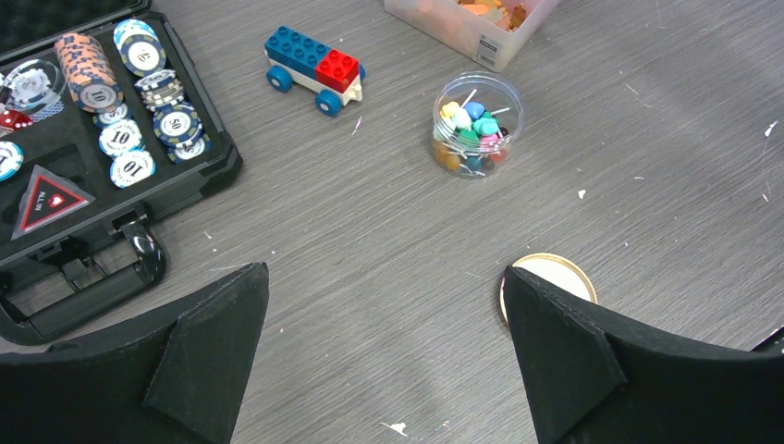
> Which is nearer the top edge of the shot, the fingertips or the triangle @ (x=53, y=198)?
the triangle @ (x=53, y=198)
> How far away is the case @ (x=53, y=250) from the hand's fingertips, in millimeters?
326
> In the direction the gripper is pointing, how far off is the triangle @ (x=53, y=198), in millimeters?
152
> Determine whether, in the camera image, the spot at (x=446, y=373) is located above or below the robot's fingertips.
below
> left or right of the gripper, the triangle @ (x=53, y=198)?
left
